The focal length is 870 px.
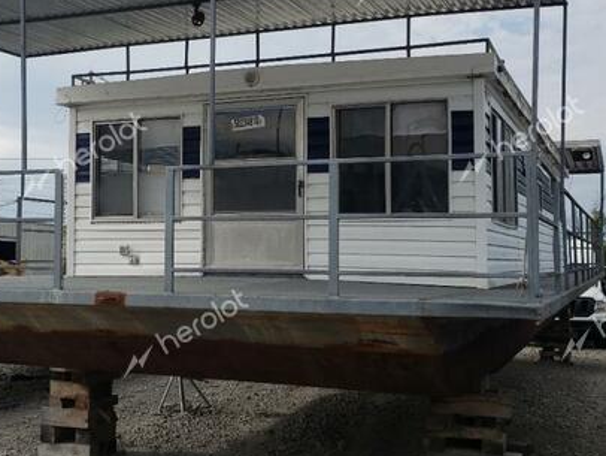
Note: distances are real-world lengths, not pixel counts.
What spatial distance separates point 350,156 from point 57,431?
3.62 meters

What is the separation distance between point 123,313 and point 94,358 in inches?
39.4

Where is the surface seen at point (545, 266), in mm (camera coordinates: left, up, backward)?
(-2964, -476, -11261)

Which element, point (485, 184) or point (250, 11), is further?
point (250, 11)

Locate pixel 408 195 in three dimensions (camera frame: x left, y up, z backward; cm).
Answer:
(-93, 30, -802)

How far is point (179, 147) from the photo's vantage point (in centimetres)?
864

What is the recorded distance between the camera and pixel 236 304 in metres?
5.29

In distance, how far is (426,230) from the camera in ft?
25.9

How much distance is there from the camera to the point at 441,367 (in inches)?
220

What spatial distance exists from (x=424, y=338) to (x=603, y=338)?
13.3m

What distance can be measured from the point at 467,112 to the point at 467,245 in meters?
1.16

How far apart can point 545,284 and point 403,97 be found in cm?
214

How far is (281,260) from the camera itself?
8239 millimetres

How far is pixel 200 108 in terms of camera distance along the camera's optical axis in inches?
337

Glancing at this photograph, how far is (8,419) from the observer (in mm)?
9224

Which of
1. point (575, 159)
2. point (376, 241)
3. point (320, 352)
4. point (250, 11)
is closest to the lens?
point (320, 352)

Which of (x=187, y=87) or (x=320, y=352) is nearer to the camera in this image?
(x=320, y=352)

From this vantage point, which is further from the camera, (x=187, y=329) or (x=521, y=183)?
(x=521, y=183)

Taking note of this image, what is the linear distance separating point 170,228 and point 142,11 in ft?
15.2

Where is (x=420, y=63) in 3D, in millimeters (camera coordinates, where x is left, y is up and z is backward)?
(-1012, 1439, -7816)

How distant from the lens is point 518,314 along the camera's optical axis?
5.09m

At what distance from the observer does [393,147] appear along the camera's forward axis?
26.4ft

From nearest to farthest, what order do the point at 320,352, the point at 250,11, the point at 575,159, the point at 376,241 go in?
the point at 320,352 < the point at 376,241 < the point at 250,11 < the point at 575,159
